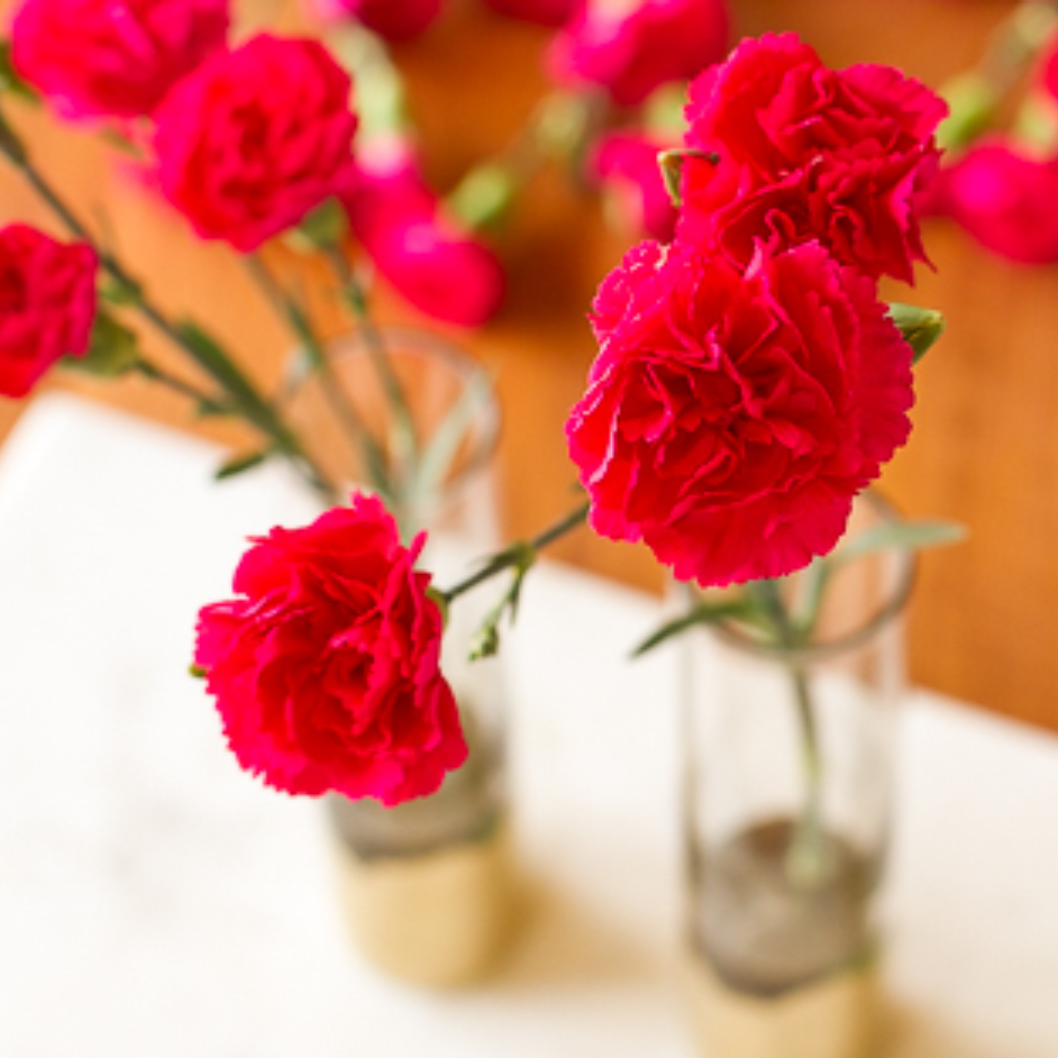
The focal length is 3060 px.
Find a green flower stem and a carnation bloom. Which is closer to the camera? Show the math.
Green flower stem: at (810, 736), depth ≈ 66.1 cm
Carnation bloom: at (736, 409), depth ≈ 48.0 cm
Comparison: 48.0 < 66.1
Answer: carnation bloom
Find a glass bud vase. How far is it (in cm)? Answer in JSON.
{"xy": [446, 500], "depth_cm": 68.3}
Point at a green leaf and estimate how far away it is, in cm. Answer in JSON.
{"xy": [901, 537], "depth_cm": 64.8}
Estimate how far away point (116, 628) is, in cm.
84.1
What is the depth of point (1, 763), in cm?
81.0
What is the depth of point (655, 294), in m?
0.484
